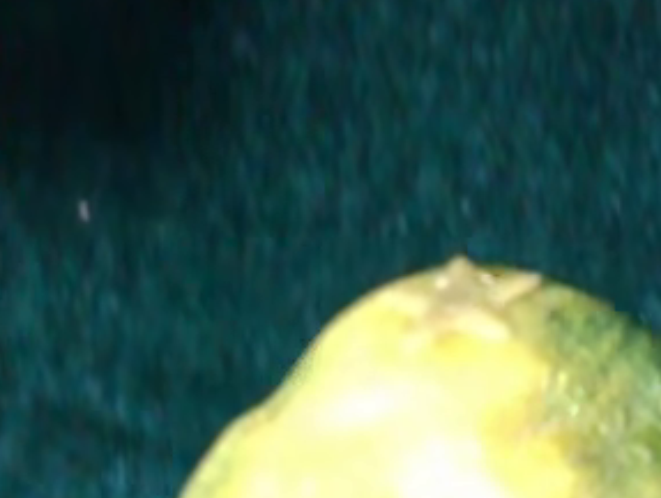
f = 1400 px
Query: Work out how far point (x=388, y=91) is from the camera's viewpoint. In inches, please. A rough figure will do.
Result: 8 inches
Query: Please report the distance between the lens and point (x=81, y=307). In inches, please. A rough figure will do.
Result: 9 inches
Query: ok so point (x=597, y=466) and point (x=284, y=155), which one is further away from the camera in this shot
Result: point (x=284, y=155)
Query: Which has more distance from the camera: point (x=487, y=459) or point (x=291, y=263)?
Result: point (x=291, y=263)
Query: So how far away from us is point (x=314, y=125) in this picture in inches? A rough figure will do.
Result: 9 inches
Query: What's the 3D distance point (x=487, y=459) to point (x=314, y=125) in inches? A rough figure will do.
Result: 5 inches
